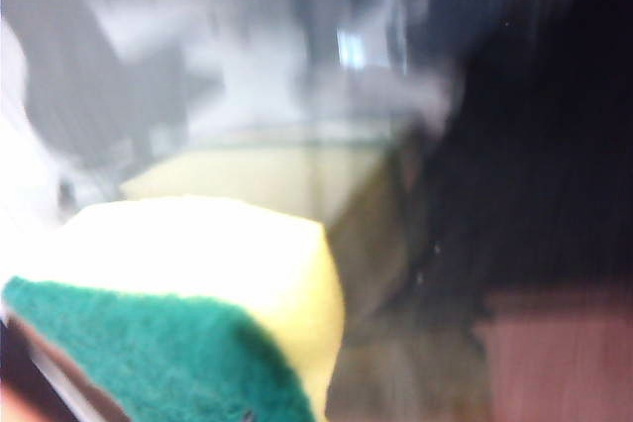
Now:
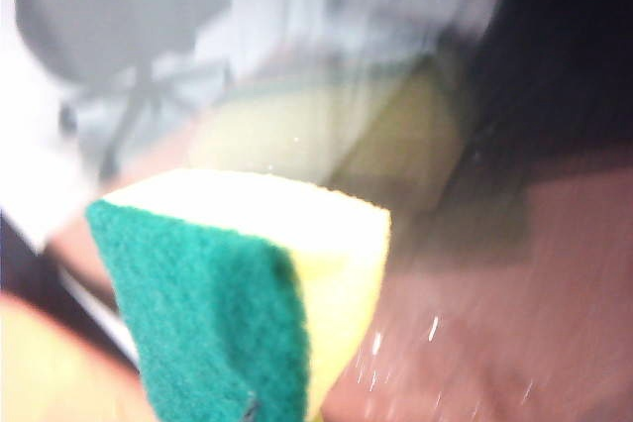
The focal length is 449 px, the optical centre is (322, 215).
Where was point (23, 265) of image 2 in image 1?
out of view
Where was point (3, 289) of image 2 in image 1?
out of view
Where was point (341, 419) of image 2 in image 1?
out of view
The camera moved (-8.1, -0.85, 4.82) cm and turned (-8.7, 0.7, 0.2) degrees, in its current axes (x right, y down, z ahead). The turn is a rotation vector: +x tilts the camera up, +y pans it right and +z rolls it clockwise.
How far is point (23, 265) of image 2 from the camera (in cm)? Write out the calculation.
Match in image 1: out of view, so can't triangulate
Estimated depth ≈ 45.3 cm
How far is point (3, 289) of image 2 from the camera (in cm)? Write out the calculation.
Match in image 1: out of view, so can't triangulate
Estimated depth ≈ 43.5 cm
